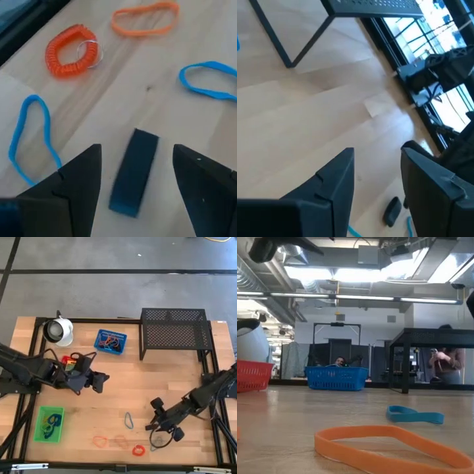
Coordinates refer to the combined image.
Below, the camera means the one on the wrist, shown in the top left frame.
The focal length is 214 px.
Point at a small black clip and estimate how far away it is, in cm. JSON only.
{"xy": [134, 169], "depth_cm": 14.2}
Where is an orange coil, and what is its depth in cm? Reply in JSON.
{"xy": [72, 48], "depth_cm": 19.8}
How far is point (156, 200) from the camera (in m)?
0.149
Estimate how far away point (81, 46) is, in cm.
19.8
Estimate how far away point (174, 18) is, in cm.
22.0
